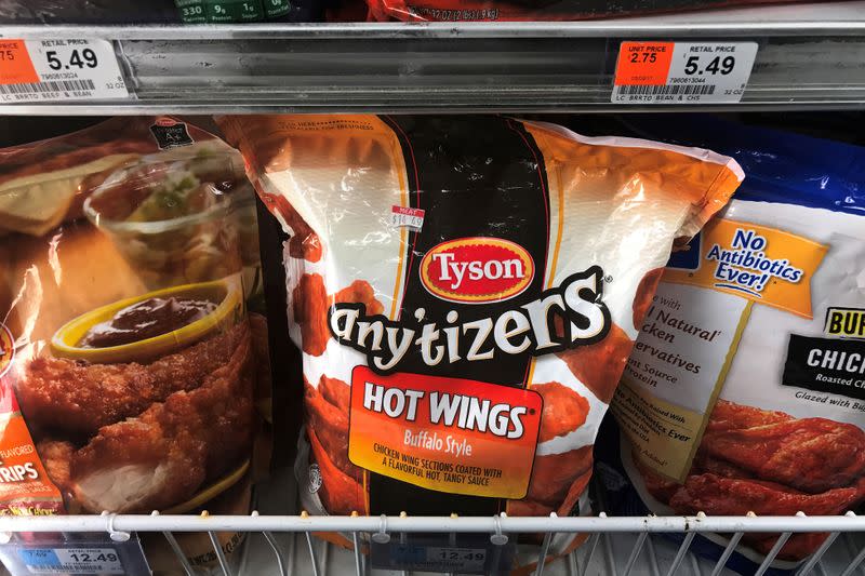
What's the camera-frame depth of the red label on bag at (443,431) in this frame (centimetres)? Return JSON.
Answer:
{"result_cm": 56.3}
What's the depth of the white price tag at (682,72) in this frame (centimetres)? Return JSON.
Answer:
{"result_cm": 45.5}
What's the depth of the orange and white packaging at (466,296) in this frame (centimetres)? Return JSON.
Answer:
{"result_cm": 54.9}
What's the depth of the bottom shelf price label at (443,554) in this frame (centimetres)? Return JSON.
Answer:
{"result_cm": 55.1}
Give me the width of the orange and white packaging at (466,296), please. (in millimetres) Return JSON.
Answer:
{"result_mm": 289}
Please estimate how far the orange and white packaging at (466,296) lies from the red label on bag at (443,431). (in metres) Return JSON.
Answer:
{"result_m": 0.084}
